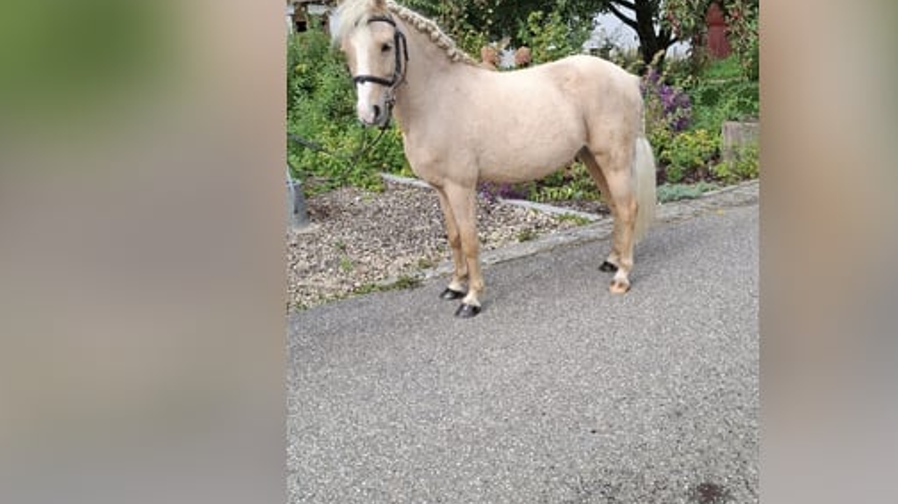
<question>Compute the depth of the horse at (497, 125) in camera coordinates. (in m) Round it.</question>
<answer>3.6 m</answer>
